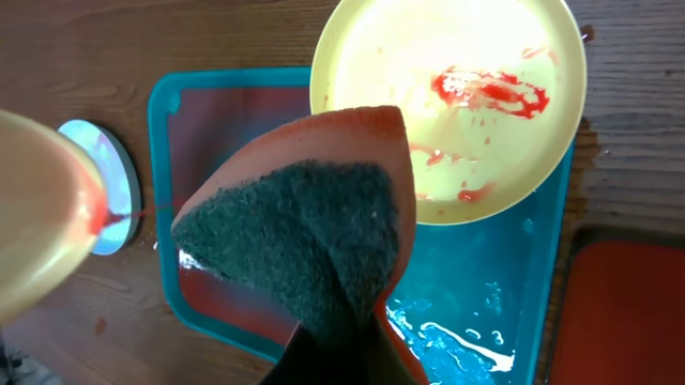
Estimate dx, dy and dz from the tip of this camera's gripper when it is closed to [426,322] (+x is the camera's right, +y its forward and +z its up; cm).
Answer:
(7.7, 21.0, -8.1)

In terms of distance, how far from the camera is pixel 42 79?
50.9 cm

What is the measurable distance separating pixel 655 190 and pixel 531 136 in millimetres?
84

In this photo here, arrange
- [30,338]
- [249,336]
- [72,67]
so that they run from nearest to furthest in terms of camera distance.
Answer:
[249,336] < [72,67] < [30,338]

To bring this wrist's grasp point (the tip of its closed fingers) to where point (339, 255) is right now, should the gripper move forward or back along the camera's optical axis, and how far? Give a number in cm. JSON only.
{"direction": "back", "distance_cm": 2.2}

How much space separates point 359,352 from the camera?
0.212ft

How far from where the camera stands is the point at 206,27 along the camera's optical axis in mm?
359

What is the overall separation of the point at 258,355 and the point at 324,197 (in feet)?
1.307

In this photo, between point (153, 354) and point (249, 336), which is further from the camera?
point (153, 354)

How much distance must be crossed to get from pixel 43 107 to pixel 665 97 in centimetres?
72.2

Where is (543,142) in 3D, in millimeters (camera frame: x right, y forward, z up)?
(134, 227, 32)

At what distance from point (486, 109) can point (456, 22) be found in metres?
0.062

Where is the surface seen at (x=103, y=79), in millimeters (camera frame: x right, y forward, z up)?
(-307, 447, 145)

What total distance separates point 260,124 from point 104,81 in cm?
26.0

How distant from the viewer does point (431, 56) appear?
9.72 inches

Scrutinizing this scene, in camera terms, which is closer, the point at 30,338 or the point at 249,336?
the point at 249,336

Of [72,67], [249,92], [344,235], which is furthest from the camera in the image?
[72,67]

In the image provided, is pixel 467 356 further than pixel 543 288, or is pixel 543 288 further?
pixel 467 356

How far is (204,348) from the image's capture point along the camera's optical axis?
0.449 metres

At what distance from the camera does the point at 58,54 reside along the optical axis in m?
0.481

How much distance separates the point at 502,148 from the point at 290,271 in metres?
0.216

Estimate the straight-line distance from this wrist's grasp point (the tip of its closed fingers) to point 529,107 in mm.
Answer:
203

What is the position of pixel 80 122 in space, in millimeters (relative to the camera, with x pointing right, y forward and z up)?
(-341, 454, 91)

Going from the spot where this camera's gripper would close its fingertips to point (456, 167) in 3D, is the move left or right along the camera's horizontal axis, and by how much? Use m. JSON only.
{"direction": "right", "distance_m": 0.088}

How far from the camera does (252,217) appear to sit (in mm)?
74

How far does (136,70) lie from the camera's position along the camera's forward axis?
41.6 cm

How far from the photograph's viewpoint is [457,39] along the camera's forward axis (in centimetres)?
23.5
